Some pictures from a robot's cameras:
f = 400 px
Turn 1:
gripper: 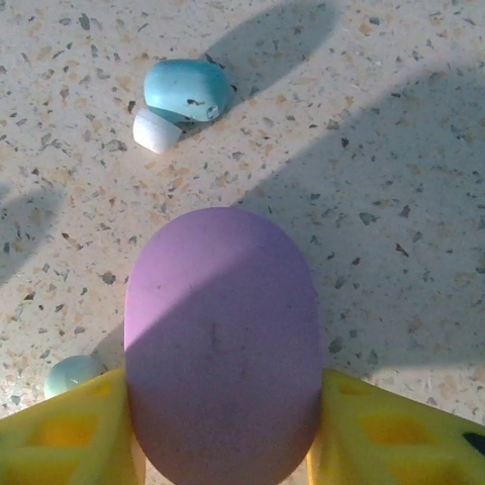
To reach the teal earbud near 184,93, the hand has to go left.
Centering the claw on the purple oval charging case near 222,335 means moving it 0.1 cm to the left and 2.2 cm up.
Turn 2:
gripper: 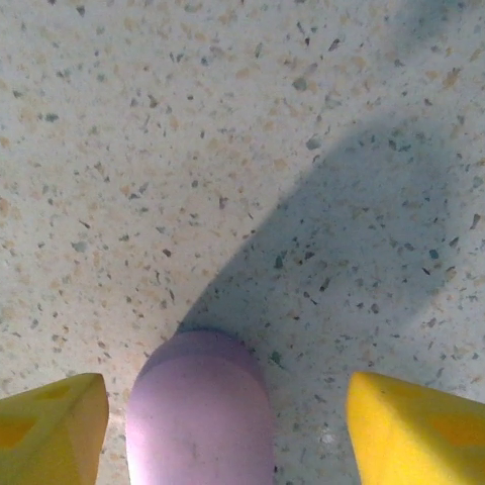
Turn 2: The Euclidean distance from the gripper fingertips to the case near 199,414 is 1.1 cm.
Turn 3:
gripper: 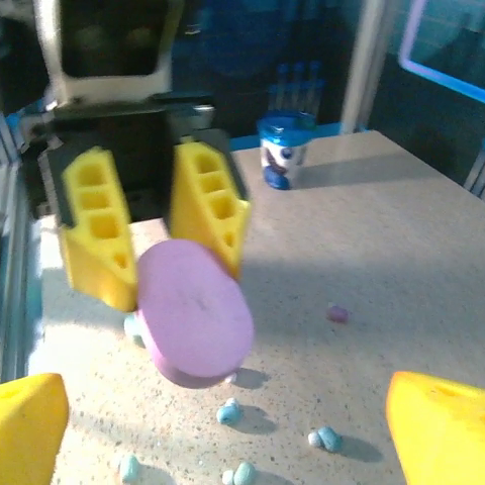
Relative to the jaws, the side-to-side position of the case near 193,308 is 1.2 cm to the left.
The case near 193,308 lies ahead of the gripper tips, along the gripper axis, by 5.3 cm.
